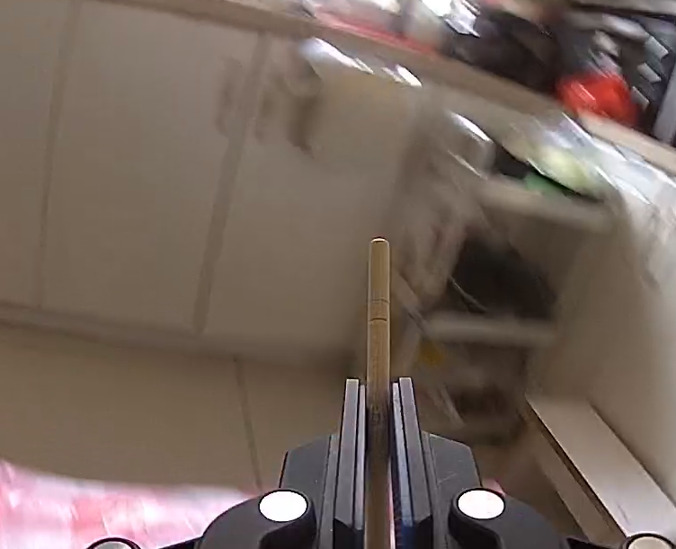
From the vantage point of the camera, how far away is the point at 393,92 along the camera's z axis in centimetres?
93.9

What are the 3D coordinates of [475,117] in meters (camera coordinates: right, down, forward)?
(0.295, -0.341, 1.139)

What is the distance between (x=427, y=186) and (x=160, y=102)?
0.57 meters

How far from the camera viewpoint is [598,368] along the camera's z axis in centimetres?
105.3

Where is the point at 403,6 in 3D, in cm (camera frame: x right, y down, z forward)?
(17.9, -76.0, 143.3)

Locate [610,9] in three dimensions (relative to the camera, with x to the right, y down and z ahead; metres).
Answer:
(0.771, -0.755, 1.306)

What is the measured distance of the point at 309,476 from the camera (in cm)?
9.1

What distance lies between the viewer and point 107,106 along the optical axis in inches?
37.81

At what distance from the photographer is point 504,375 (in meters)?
1.23

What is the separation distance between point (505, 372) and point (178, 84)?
0.94 m

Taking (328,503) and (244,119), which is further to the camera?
(244,119)

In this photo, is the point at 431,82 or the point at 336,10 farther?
the point at 336,10

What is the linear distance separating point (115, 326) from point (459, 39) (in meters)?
1.19

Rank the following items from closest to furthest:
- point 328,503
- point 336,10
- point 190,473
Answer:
1. point 328,503
2. point 190,473
3. point 336,10

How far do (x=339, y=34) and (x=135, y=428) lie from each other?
869mm

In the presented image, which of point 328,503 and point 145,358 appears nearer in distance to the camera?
point 328,503

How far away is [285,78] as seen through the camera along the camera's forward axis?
3.340 feet

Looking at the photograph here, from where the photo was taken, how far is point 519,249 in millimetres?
1278

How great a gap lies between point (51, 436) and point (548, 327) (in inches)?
41.33

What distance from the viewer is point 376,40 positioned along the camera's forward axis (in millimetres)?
1012

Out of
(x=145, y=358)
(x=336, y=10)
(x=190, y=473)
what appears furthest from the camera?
(x=336, y=10)

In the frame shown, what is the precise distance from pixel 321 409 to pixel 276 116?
666mm

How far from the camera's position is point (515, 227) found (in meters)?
1.27
